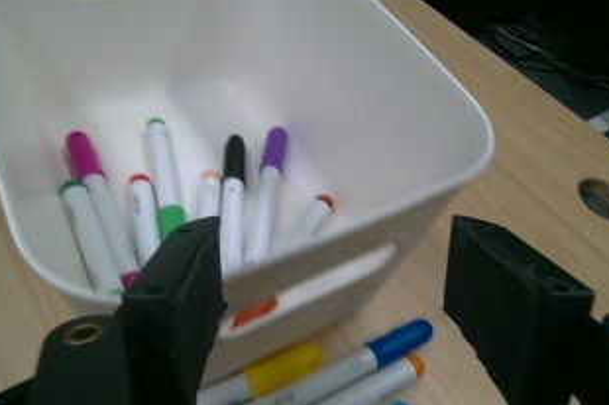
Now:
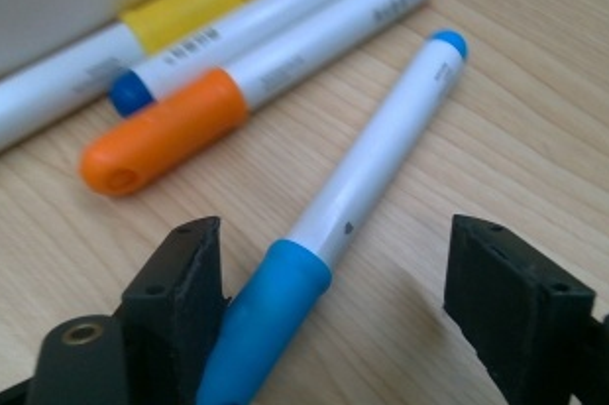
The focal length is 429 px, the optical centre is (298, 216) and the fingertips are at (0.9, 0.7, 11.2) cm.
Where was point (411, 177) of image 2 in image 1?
out of view
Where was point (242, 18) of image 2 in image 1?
[308, 386]
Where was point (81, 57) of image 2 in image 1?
[219, 395]
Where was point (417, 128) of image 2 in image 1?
out of view
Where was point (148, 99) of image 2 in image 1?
out of view
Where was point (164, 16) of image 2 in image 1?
[266, 373]
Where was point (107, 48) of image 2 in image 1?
[232, 390]
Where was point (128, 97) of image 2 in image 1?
out of view
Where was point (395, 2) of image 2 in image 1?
[394, 390]
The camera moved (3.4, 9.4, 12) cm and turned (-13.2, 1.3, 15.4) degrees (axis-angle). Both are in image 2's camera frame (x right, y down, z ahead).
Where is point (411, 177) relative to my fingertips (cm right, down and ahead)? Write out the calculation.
Match in image 1: out of view, so can't triangulate
Estimated depth ≈ 12.8 cm
Right of the camera = (x − centre x) × depth / focal length = (411 − 298) × 12.8 / 429 = 3.4 cm
Down from the camera = (y − centre y) × depth / focal length = (177 − 216) × 12.8 / 429 = -1.2 cm
From the fingertips = (right, down, depth) − fingertips = (3.4, -1.2, 12.8) − (0.9, 0.7, 11.2) = (2.5, -1.9, 1.6) cm
Between the fingers? no
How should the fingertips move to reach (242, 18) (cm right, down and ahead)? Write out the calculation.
Match in image 1: (308, 386)
Lens distortion: small
Corrected for the turn = (308, 386) rotated by (13.2, -1.3, -15.4) degrees = (327, 274)
Disparity in y = 274 − 18 = 256 px
Pixels from centre = 274 − 216 = 58 px
Depth = (focal length × move down − pixels from centre × move ahead) / disparity = (429 × 9.4 − 58 × 12) / 256 = (4032.6 − 696) / 256 = 3336.6 / 256 = 13.0 cm
Right of the camera = (x − centre x) × depth / focal length = (242 − 298) × 13.0 / 429 = -1.7 cm
Down from the camera = (y − centre y) × depth / focal length = (18 − 216) × 13.0 / 429 = -6.0 cm
From the fingertips = (right, down, depth) − fingertips = (-1.7, -6.0, 13.0) − (0.9, 0.7, 11.2) = (-2.6, -6.7, 1.8) cm
Between the fingers? no
